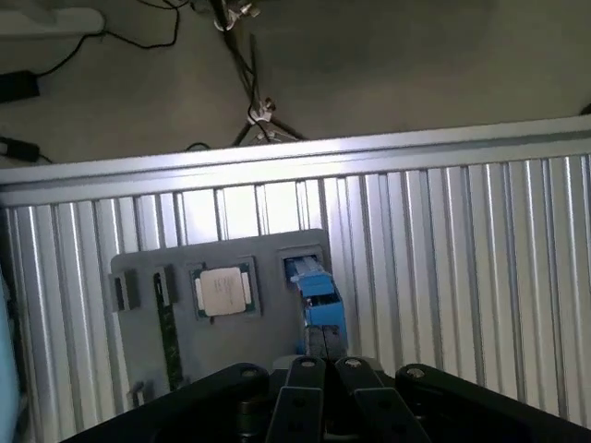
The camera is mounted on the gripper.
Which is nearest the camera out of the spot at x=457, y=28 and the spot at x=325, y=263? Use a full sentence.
Of the spot at x=325, y=263 and the spot at x=457, y=28, the one nearer the lens is the spot at x=325, y=263.

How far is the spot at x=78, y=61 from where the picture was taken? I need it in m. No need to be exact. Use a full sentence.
The image puts the spot at x=78, y=61 at a depth of 1.16 metres.

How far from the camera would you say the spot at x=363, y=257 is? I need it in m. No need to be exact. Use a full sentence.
Looking through the camera, the spot at x=363, y=257 is about 0.35 metres away.

